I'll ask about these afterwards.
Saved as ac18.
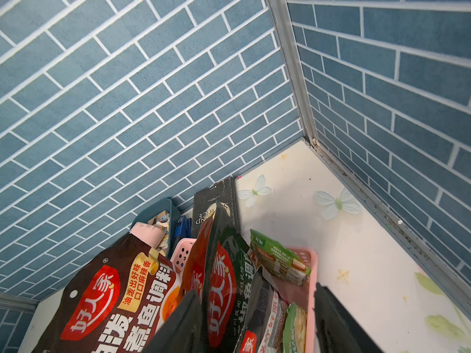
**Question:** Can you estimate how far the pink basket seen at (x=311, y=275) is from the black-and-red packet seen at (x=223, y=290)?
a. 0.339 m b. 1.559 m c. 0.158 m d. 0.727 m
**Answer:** c. 0.158 m

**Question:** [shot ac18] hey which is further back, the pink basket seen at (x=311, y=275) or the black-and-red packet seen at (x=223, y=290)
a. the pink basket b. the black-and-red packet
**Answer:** a. the pink basket

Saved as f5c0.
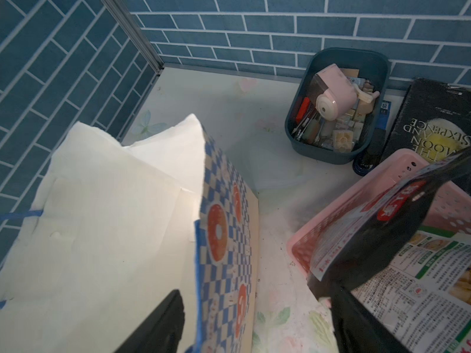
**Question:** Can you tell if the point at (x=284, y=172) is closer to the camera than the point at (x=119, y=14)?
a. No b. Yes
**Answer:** b. Yes

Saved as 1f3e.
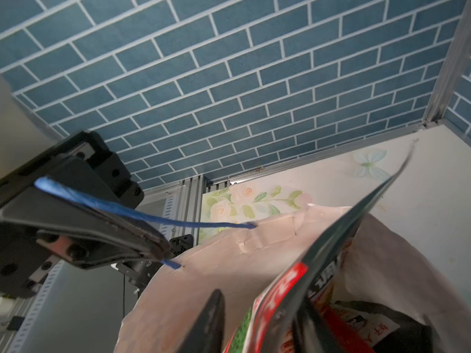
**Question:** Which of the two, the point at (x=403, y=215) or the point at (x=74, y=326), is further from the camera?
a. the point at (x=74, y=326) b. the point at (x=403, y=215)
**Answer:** a. the point at (x=74, y=326)

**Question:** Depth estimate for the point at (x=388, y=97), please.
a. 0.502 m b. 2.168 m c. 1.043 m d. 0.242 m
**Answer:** a. 0.502 m

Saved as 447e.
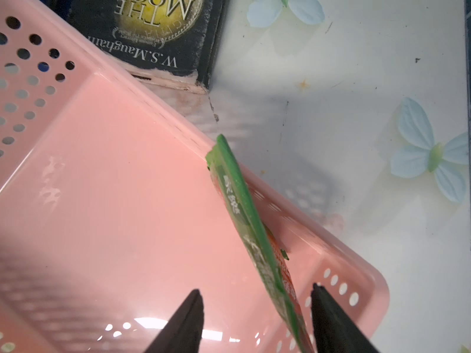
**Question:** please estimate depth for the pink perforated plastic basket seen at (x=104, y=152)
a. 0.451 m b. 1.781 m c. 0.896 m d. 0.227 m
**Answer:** d. 0.227 m

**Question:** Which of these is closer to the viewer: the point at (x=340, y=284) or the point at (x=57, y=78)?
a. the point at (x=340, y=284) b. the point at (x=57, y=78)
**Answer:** a. the point at (x=340, y=284)

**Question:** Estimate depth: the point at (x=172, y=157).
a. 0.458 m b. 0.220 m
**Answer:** b. 0.220 m

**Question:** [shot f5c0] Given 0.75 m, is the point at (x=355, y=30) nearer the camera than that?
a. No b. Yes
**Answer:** b. Yes

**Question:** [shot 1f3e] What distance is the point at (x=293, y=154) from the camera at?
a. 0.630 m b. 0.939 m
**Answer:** a. 0.630 m

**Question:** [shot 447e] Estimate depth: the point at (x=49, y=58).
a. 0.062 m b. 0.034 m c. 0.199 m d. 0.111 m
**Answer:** c. 0.199 m

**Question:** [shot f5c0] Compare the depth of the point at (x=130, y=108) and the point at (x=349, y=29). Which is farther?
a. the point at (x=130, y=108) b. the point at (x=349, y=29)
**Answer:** a. the point at (x=130, y=108)

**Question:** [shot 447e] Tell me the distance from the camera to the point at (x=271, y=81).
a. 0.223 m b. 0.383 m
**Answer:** a. 0.223 m

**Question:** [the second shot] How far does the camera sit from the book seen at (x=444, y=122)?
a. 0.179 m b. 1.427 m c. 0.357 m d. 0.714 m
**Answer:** c. 0.357 m

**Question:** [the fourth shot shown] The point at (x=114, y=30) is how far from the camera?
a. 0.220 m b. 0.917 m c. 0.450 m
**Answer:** a. 0.220 m

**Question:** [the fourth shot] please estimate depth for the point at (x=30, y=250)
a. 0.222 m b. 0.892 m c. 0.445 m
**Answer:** a. 0.222 m

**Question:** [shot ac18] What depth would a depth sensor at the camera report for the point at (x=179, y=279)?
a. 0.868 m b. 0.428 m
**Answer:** b. 0.428 m

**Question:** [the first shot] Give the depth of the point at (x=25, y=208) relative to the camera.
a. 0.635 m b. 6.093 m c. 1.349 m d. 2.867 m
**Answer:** a. 0.635 m

